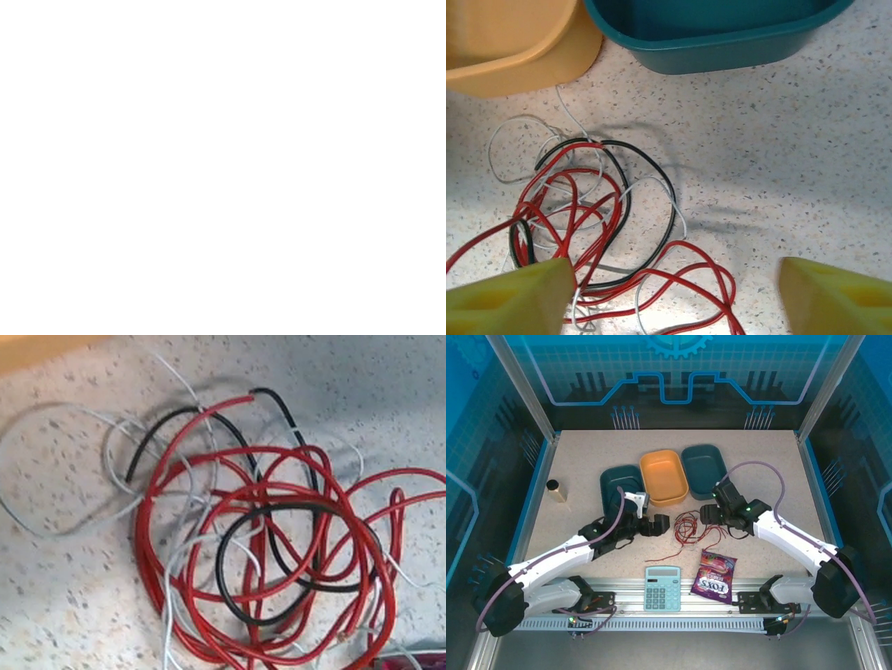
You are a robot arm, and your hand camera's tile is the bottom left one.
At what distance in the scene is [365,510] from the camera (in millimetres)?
326

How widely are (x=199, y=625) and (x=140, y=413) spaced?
0.107 meters

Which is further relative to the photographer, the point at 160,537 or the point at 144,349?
the point at 144,349

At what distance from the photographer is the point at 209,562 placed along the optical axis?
257 mm

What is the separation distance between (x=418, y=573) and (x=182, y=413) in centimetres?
18.2

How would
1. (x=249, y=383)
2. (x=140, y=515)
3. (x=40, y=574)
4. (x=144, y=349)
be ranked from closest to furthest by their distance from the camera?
(x=40, y=574), (x=140, y=515), (x=144, y=349), (x=249, y=383)

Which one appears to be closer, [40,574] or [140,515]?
[40,574]

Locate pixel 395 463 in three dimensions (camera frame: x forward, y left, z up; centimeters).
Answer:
(35.3, -11.5, 2.6)

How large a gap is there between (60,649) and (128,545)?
0.053m

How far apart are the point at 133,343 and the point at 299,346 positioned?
11.9 cm

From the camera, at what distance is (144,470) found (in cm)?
25.0

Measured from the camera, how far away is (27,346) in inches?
7.35

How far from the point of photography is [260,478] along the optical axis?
286 mm

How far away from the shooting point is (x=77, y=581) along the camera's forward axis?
220mm

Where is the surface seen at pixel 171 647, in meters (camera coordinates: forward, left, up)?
(0.236, 0.024, -0.065)

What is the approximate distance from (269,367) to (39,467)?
0.158 metres

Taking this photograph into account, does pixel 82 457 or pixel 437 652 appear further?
pixel 437 652

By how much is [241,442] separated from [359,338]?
0.150 meters

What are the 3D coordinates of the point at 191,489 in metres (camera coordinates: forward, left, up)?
(0.259, 0.016, 0.007)

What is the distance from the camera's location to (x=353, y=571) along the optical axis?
306 millimetres

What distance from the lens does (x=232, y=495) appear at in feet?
0.802

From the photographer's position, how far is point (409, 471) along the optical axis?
33.7 cm

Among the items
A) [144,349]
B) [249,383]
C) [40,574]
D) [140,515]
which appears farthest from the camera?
[249,383]
